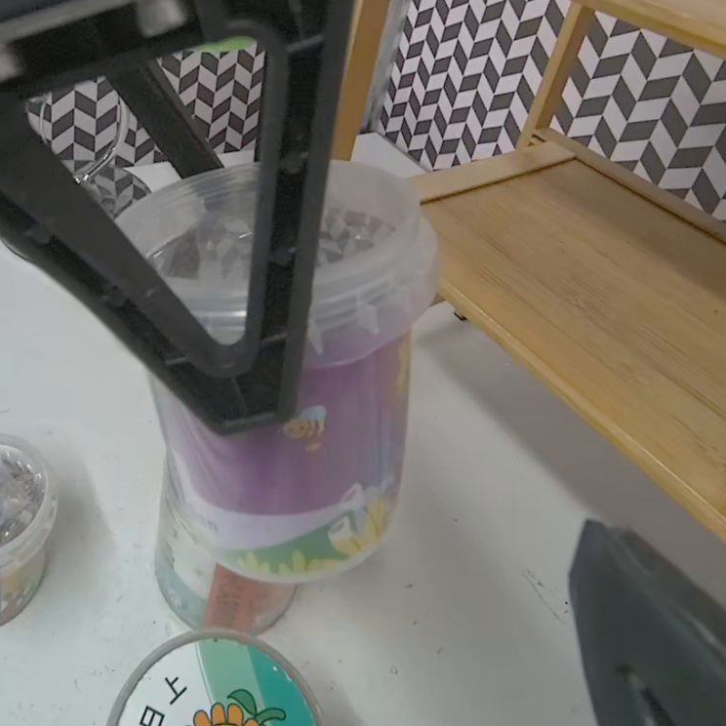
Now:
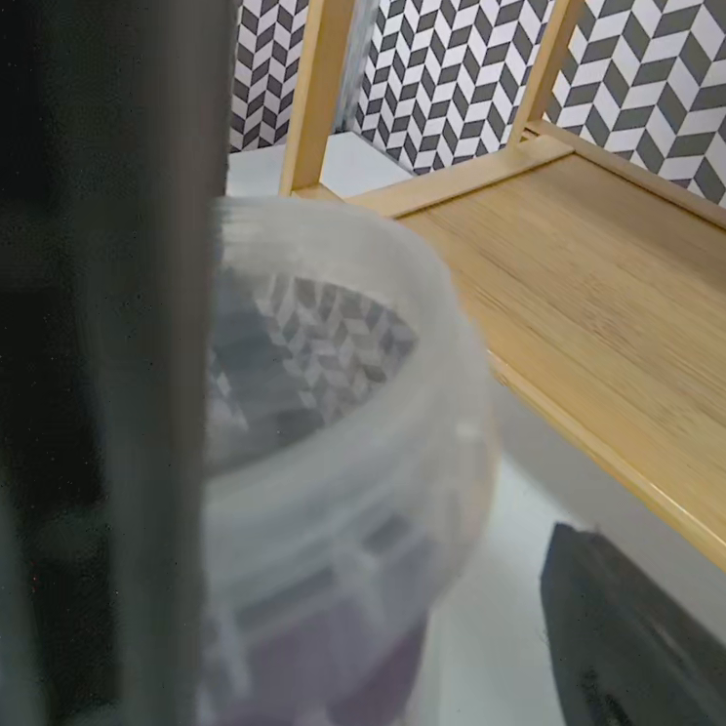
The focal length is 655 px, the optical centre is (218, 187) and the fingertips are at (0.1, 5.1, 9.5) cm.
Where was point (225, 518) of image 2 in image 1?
[315, 282]
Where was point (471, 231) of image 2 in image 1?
[476, 219]
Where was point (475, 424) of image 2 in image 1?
[425, 270]
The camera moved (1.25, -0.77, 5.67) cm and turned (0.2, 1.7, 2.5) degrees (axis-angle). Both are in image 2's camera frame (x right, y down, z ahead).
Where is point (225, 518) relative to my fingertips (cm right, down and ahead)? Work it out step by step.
Same point in image 1: (315, 282)
Lens distortion: small
Without the rotation = (315, 282) rotated by (-0.2, -1.7, -2.5) degrees = (299, 280)
Disparity in y = 280 - 518 = -238 px
Pixels from centre = 280 - 187 = 93 px
Depth = (focal length * move down - pixels from centre * move ahead) / disparity = (655 * (-0.77) - 93 * 5.67) / (-238) = (-504.35 - 527.31) / (-238) = -1031.66 / (-238) = 4.3 cm
Right of the camera: about 0.0 cm
Down from the camera: about 2.0 cm
Offset = (right, down, depth) - fingertips = (0.0, 2.0, 4.3) - (0.1, 5.1, 9.5) = (-0.1, -3.1, -5.2) cm
If I closed now, would that point be between the fingertips? no
